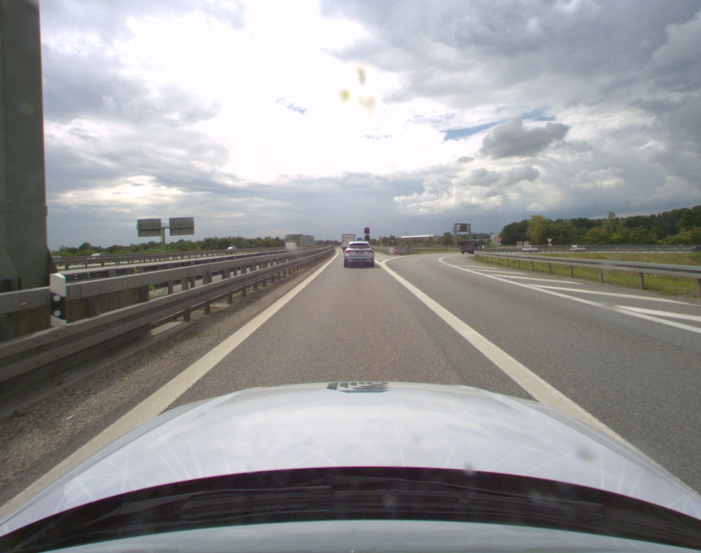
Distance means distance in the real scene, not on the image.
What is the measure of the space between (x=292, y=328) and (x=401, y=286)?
638 centimetres

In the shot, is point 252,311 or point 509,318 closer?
point 509,318

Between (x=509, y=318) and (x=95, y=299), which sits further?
(x=509, y=318)

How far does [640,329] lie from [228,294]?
8806 mm

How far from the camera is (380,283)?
13.9 metres

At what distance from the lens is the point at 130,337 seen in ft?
18.9

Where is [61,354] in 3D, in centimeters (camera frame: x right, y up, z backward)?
(-297, -78, -396)

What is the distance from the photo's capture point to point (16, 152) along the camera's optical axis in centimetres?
444

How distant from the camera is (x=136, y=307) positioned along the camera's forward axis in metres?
5.35

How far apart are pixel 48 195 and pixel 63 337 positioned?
4.93ft

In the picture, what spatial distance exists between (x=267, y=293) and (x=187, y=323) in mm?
4925

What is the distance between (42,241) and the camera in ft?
16.0

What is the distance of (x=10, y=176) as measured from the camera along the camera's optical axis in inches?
174

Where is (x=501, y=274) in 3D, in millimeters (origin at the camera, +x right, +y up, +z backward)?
(6662, 94, -16432)

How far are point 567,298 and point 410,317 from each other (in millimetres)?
4859

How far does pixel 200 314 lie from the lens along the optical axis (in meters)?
8.90

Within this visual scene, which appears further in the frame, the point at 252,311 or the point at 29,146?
the point at 252,311

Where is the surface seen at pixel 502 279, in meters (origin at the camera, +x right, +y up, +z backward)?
(5.81, -0.11, -14.27)

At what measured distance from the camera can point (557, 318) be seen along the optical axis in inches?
284

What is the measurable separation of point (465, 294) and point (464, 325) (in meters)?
4.03

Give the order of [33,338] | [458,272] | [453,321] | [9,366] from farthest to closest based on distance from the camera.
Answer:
[458,272]
[453,321]
[33,338]
[9,366]

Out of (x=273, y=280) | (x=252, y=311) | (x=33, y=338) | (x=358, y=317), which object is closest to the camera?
(x=33, y=338)

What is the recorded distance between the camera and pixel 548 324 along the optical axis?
668 centimetres
